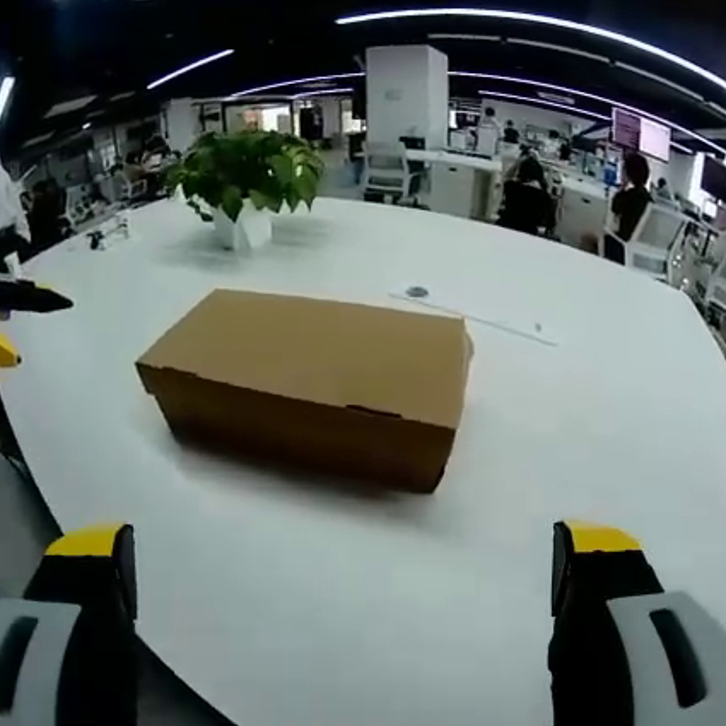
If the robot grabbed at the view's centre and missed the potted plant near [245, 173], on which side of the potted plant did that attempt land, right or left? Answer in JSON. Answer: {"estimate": "right"}
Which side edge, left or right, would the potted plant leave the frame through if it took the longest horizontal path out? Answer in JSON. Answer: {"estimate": "right"}
